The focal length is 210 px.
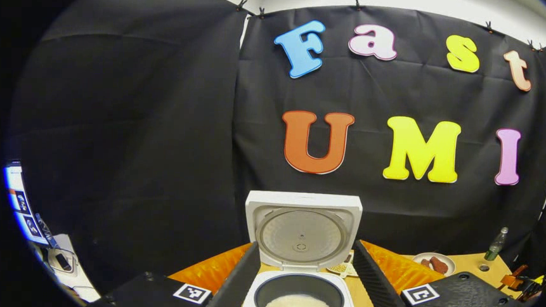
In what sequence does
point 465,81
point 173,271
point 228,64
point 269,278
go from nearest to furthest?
point 269,278 → point 465,81 → point 173,271 → point 228,64

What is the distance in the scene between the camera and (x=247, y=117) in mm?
927

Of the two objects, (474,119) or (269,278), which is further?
(474,119)

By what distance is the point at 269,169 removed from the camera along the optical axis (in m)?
0.906

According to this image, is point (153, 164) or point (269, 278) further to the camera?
point (153, 164)

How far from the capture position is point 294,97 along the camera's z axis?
0.866m

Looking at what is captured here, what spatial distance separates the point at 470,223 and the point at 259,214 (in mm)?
896

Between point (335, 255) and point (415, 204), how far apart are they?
0.486m

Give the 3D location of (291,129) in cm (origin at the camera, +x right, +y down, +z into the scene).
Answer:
(7.8, -11.7, 87.3)

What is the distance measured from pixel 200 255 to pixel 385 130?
103.6 centimetres

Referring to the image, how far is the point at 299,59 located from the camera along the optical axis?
2.768ft

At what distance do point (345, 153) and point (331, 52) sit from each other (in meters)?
0.527

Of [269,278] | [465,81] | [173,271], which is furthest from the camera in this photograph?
[173,271]

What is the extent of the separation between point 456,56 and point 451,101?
26.5cm

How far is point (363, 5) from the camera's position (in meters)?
0.673

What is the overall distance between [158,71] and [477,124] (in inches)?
50.94

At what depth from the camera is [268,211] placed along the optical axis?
0.372 meters

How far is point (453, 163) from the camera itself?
56.5cm

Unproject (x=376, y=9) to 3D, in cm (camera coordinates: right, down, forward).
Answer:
(44.6, -81.6, 64.8)

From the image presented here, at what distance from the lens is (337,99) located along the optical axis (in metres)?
0.791

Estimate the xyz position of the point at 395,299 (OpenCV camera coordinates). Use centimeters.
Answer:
(5.0, 7.6, 5.5)

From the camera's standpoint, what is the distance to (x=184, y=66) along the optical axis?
2.308 ft

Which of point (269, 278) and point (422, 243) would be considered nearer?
point (269, 278)
